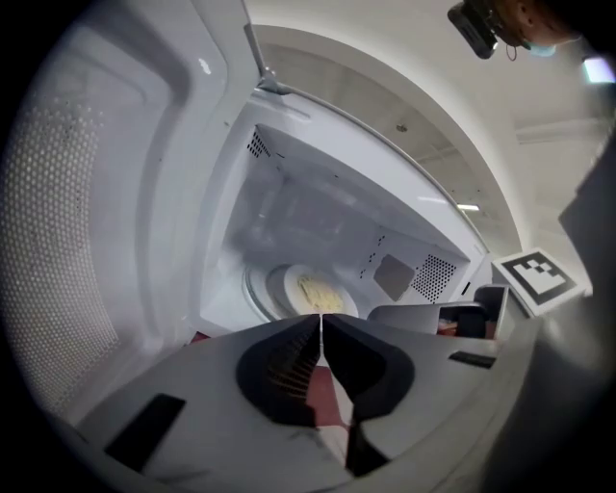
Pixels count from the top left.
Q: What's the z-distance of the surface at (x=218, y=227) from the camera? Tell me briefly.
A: 10.4 cm or so.
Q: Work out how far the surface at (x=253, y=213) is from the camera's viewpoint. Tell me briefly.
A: 26.5 cm from the camera.
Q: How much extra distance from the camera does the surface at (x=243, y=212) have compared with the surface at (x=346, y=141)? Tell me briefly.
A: The surface at (x=243, y=212) is farther by 13.1 cm.
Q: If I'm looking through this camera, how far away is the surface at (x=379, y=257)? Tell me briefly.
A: It's roughly 34.1 cm from the lens.
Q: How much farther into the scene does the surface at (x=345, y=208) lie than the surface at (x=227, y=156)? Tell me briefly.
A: It's 27.8 cm farther away.
